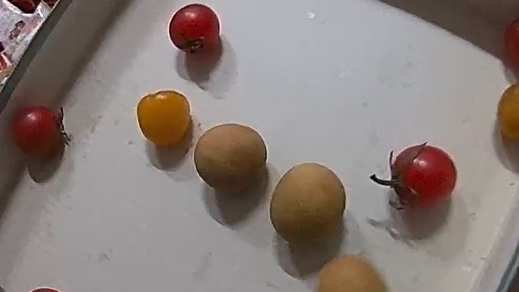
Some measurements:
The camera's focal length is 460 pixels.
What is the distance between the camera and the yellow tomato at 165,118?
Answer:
Depth: 0.170m.
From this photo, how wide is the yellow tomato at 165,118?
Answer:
That'd be about 0.020m.
